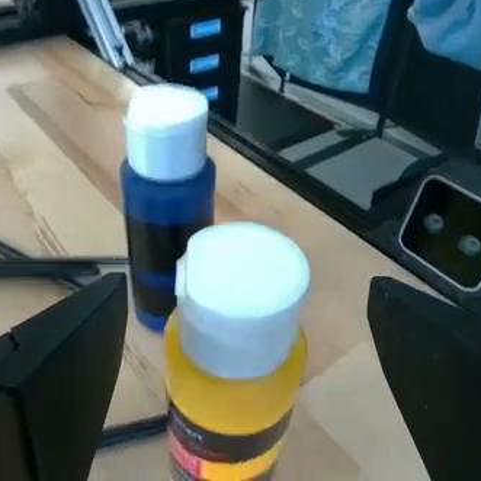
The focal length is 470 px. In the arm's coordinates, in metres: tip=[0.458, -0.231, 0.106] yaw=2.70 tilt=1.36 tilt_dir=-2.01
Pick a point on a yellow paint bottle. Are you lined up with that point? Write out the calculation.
Yellow paint bottle: pixel (233, 349)
Going straight down, the gripper lands at: (252, 305)
Offset right in the picture ≈ -0.005 m
Offset up in the picture ≈ -0.019 m
Picture right, in the arm's axes = (cos(yaw), sin(yaw)) = (cos(2.70), sin(2.70)) = (-0.904, 0.427)
Picture up, in the arm's axes = (-sin(yaw), cos(yaw)) = (-0.427, -0.904)
Move = offset right × picture right + offset up × picture up = -0.005 × (-0.904, 0.427) + (-0.019) × (-0.427, -0.904) = (0.013, 0.015) m
Target = tip + move = (0.458, -0.231) + (0.013, 0.015) = (0.471, -0.216) m
Length of the move = √(0.013² + 0.015²) = 0.01985 m
Lined up (within 0.02 m)? 0.01985 < 0.02, so yes
